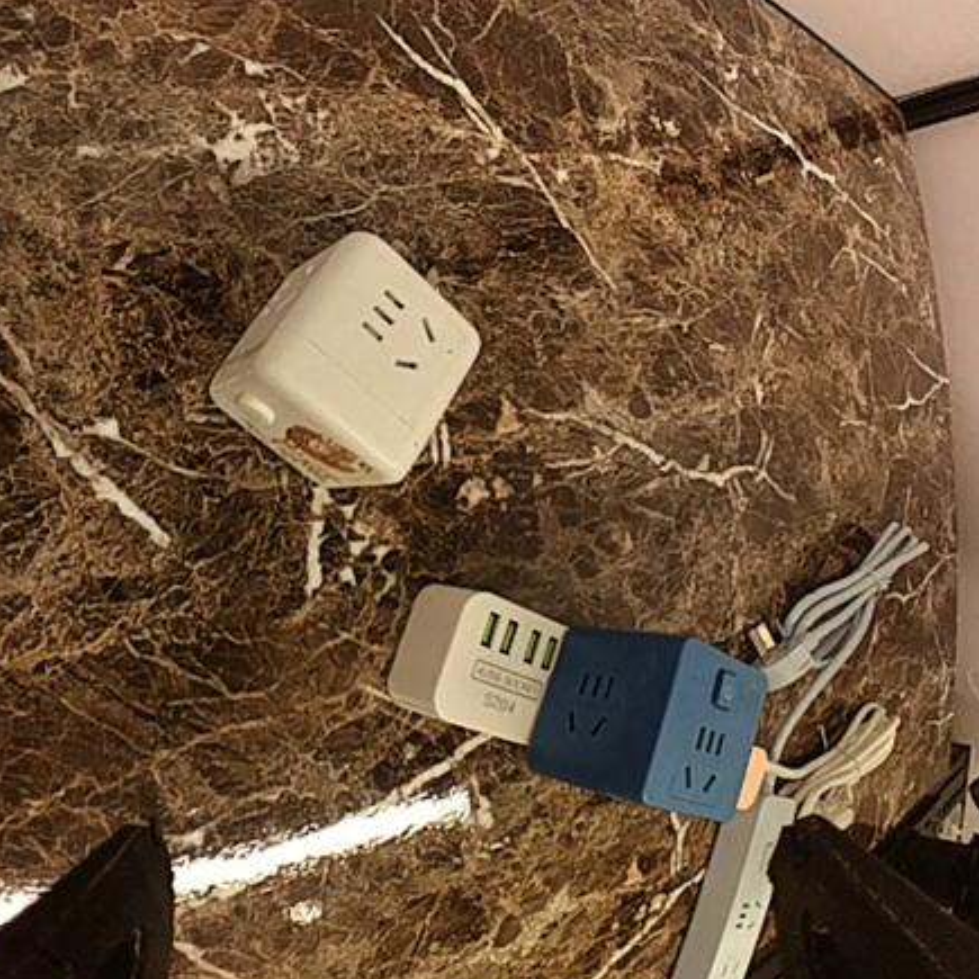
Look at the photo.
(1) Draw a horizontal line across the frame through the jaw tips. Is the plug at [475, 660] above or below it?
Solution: above
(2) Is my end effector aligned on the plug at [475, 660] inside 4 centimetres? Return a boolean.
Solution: false
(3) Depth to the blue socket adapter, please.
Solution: 24.1 centimetres
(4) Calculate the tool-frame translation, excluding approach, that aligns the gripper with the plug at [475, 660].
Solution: right 0.1 centimetres, then down 8.4 centimetres
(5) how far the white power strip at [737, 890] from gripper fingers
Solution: 36.6 centimetres
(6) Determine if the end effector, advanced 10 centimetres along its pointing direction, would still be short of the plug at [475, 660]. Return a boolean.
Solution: true
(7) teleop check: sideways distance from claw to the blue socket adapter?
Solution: right 5.7 centimetres
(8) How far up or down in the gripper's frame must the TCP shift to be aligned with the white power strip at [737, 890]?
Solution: down 28.1 centimetres
